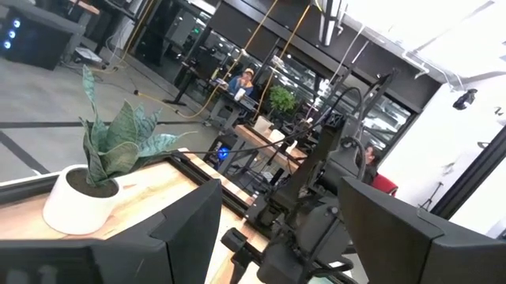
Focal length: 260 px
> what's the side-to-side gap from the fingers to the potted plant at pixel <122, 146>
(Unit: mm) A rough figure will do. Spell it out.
Left: one hundred ninety-five millimetres
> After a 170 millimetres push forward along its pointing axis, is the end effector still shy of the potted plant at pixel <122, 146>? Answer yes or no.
Yes
